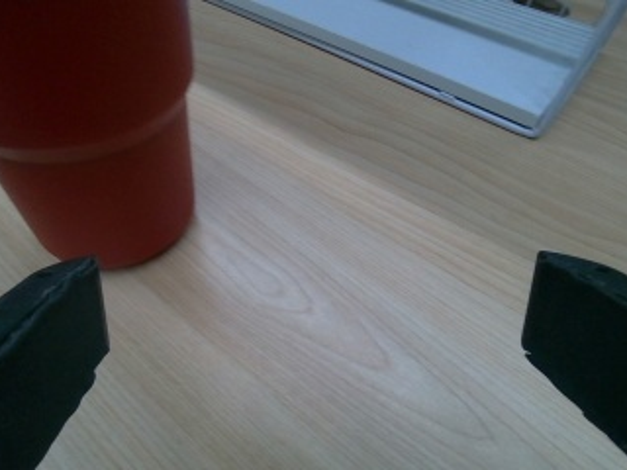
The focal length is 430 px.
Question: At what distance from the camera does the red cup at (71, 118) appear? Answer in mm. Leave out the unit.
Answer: 112

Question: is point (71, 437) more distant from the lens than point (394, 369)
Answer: No

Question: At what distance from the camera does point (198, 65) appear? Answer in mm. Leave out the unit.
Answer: 279

